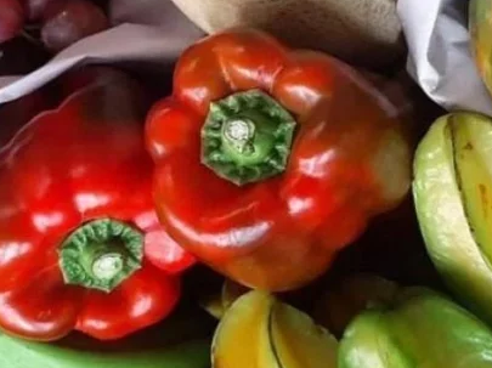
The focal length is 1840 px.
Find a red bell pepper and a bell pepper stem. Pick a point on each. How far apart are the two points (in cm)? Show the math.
Red bell pepper: pixel (67, 216), depth ≈ 60.2 cm
Bell pepper stem: pixel (247, 136), depth ≈ 57.5 cm
Difference across the image ≈ 6.5 cm
Depth difference = 60.2 - 57.5 = 2.7 cm
Straight-line distance = sqrt(difference across the image^2 + depth difference^2) = sqrt(6.5^2 + 2.7^2) = 7.0 cm
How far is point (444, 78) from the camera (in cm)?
59.5
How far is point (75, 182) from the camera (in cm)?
60.1
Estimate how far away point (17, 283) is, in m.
0.599
